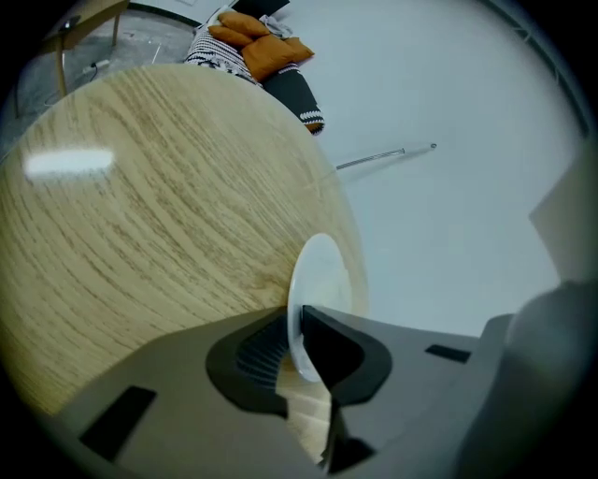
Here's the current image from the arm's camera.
Estimate the camera's range to pixel (324, 167). Tell me briefly.
=> Pixel (324, 167) sits about 275 mm away.
How far into the scene is pixel (224, 258), counting from the camera? Tell me briefly.
=> Pixel (224, 258) sits about 75 mm away.
Please report the distance between the lens and pixel (390, 243). Tell me briefly.
=> Estimated at 641 mm.
I'd like to know which is nearer the camera: pixel (234, 269) or pixel (335, 187). Tell me briefly.
=> Closer: pixel (234, 269)
Find the depth of pixel (349, 130). Tell me briefly.
=> It's roughly 627 mm from the lens.
Estimate the true distance between pixel (381, 242) and pixel (324, 167). Tell me briefly.
=> Roughly 564 mm.
Looking at this photo, what's the depth of pixel (381, 242)? Tell me briefly.
=> Roughly 664 mm.
